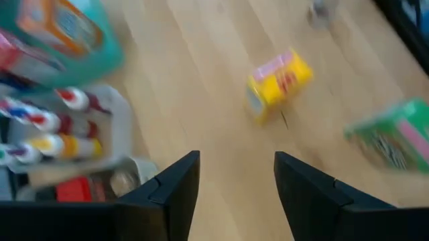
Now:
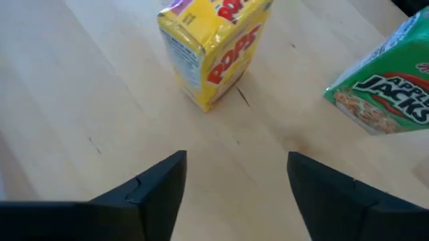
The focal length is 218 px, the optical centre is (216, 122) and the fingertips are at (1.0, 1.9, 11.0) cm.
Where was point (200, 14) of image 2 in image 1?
[270, 86]
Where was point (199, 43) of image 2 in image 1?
[265, 99]
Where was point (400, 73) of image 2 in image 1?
[386, 134]
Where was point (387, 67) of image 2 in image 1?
[379, 129]
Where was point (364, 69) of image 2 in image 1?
[367, 127]
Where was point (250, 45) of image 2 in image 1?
[296, 95]
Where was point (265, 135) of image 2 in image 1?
[294, 149]
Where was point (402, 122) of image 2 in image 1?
[388, 163]
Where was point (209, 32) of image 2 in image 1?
[272, 95]
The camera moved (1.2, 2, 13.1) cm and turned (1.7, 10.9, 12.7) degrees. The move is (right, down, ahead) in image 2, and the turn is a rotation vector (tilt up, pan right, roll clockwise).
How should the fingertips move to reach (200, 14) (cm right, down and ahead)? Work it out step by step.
Same point in image 1: (270, 86)
Lens distortion: small
Corrected for the turn = (270, 86) rotated by (-1.7, -10.9, -12.7) degrees = (219, 87)
Parallax in y = 87 − 14 = 73 px
Pixels from centre = 87 − 122 = -35 px
Depth = (focal length × move down − pixels from centre × move ahead) / parallax = (218 × 2 − (-35) × 13.1) / 73 = (436 − (-458.5)) / 73 = 894.5 / 73 = 12.3 cm
Right of the camera = (x − centre x) × depth / focal length = (200 − 216) × 12.3 / 218 = -0.9 cm
Down from the camera = (y − centre y) × depth / focal length = (14 − 122) × 12.3 / 218 = -6.1 cm
Offset = (right, down, depth) − fingertips = (-0.9, -6.1, 12.3) − (1.0, 1.9, 11.0) = (-1.9, -8.0, 1.3) cm
Is that point where the fingertips would close? no
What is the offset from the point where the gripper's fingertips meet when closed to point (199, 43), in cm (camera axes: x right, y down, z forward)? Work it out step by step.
Same point in image 1: (265, 99)
Lens distortion: small
Corrected for the turn = (265, 99) rotated by (-1.7, -10.9, -12.7) degrees = (218, 100)
Parallax in y = 100 − 43 = 57 px
Pixels from centre = 100 − 122 = -22 px
Depth = (focal length × move down − pixels from centre × move ahead) / parallax = (218 × 2 − (-22) × 13.1) / 57 = (436 − (-288.2)) / 57 = 724.2 / 57 = 12.7 cm
Right of the camera = (x − centre x) × depth / focal length = (199 − 216) × 12.7 / 218 = -1.0 cm
Down from the camera = (y − centre y) × depth / focal length = (43 − 122) × 12.7 / 218 = -4.6 cm
Offset = (right, down, depth) − fingertips = (-1.0, -4.6, 12.7) − (1.0, 1.9, 11.0) = (-2.0, -6.5, 1.7) cm
Is that point where the fingertips would close? no
